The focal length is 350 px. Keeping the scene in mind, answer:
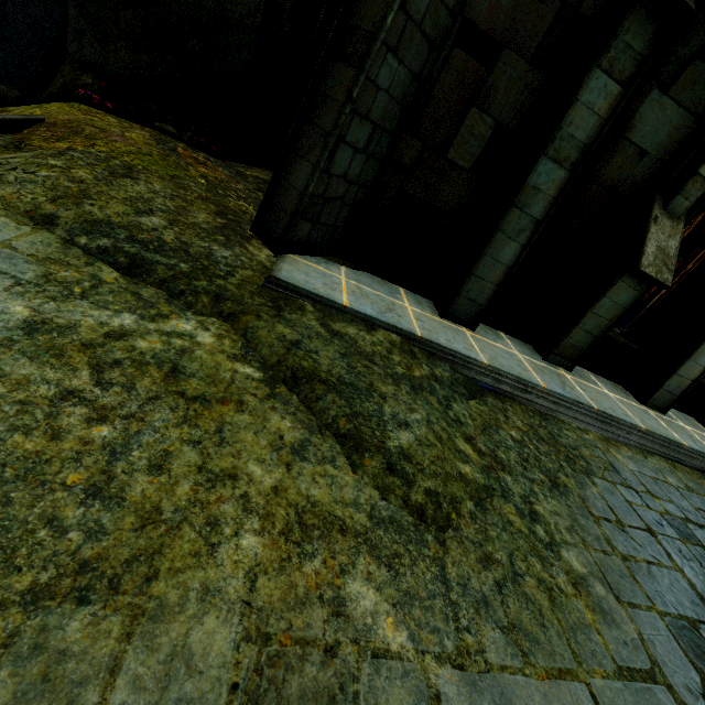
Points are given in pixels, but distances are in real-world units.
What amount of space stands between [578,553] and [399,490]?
6.05ft

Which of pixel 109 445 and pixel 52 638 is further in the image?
pixel 109 445

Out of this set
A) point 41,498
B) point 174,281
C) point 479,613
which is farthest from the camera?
point 174,281

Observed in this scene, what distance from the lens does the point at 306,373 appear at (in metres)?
3.28

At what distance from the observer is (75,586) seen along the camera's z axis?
1522 millimetres

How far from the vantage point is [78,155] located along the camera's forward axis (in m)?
4.52

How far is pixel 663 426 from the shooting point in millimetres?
6582

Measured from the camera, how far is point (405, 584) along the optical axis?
2.20 meters

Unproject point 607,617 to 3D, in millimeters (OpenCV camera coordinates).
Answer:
(1956, 2032, 2703)

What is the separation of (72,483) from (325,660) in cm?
156

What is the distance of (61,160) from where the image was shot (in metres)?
4.27

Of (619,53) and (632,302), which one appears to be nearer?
(619,53)

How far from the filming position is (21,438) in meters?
1.88

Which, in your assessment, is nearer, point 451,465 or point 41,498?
point 41,498

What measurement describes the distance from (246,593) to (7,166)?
4.97 meters

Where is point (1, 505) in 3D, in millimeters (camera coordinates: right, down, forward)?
(-1623, 706, 1631)

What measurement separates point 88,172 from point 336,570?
5.22 metres

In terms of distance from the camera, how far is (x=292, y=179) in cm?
464

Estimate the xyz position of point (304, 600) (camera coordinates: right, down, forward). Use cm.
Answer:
(-25, 132, 187)

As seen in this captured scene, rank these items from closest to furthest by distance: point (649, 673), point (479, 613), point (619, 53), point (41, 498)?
point (41, 498) → point (479, 613) → point (649, 673) → point (619, 53)

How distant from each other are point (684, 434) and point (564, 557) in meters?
5.96

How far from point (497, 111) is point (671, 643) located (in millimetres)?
6148

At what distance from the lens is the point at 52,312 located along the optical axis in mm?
2662
